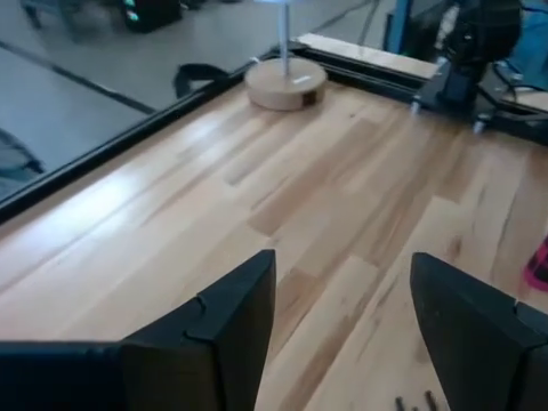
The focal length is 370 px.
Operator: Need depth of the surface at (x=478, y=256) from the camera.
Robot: 383 millimetres
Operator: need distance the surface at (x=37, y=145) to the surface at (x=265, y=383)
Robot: 2297 millimetres
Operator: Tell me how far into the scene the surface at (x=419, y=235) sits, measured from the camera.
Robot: 410 millimetres
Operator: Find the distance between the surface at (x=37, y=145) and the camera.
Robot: 2151 millimetres
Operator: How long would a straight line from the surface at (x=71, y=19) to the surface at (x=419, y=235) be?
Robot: 3767 millimetres
